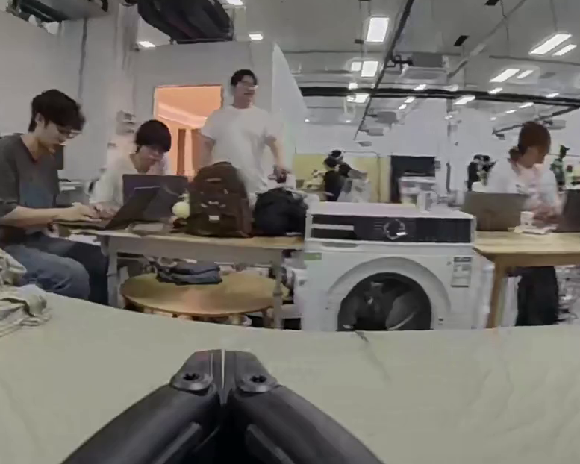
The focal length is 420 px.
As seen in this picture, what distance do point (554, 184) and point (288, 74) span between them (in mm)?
5901

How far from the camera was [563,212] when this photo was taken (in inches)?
66.84

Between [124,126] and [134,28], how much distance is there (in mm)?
1676

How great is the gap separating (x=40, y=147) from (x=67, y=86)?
4.917m

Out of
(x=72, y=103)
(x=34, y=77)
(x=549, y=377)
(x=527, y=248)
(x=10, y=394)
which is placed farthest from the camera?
(x=34, y=77)

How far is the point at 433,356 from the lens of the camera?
930mm

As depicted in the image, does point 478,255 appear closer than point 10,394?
No

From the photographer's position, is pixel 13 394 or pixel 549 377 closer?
pixel 13 394

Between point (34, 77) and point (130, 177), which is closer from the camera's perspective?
point (130, 177)

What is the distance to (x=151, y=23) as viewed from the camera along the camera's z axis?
5.322 meters

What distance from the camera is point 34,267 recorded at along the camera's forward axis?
1.450m

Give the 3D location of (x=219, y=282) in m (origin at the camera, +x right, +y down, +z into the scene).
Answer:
(-0.342, 0.253, 2.081)

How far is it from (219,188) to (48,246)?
2.746ft

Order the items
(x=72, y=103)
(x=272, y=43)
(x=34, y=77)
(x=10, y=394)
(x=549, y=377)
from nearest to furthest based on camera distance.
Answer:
1. (x=10, y=394)
2. (x=549, y=377)
3. (x=72, y=103)
4. (x=34, y=77)
5. (x=272, y=43)

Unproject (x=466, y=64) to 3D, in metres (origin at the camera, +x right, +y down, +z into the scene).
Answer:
(3.794, -3.313, 7.962)

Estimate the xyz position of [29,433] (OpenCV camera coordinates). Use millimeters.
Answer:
(-354, 305, 492)

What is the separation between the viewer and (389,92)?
8.125 meters

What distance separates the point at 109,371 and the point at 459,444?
2.049ft

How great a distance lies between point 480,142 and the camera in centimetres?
766.7

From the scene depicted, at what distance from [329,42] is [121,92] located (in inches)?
172.29

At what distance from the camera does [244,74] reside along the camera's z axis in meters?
2.967

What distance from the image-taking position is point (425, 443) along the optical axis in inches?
23.05

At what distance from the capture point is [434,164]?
7.715 metres
